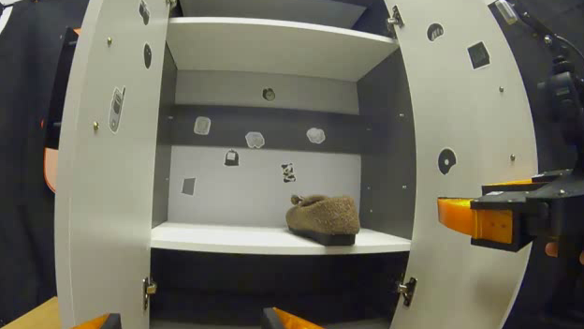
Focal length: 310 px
<question>how far away is pixel <221, 132> from the camera in this shot
(Unit: cm) Digits only.</question>
<answer>72.3</answer>
<question>So how far away from us is pixel <388, 293> in this picture (cm)? Digits only.</question>
<answer>54.5</answer>
<question>whats closer to the camera pixel <81, 57> or pixel <104, 90></question>
<answer>pixel <81, 57></answer>
<question>Does pixel <65, 300> lie beyond 30 centimeters of the camera?</question>
<answer>No.</answer>
<question>What depth would a depth sensor at the camera report for pixel <134, 328> (cm)? Digits only.</question>
<answer>32.1</answer>
<question>Report the depth value at pixel <211, 132>. (Unit: cm) Digits only.</question>
<answer>71.5</answer>
